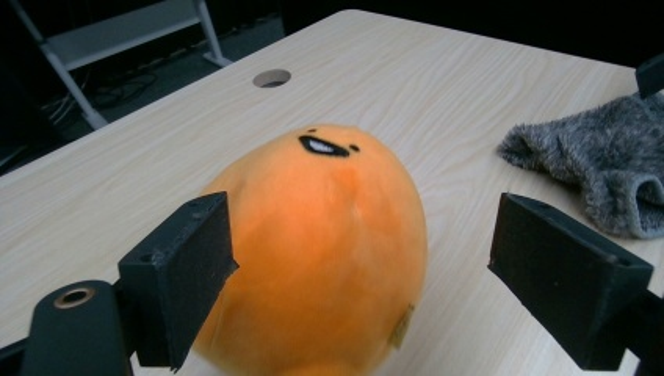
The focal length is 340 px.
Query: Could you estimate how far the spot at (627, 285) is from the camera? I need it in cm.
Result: 6.3 centimeters
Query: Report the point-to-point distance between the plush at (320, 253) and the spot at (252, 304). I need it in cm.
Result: 3.1 centimeters
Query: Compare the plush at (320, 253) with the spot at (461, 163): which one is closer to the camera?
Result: The plush at (320, 253)
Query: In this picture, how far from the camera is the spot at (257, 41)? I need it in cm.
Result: 224.0 centimeters
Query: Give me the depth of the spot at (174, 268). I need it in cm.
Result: 6.7 centimeters
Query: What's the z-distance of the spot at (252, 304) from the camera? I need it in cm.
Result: 11.1 centimeters
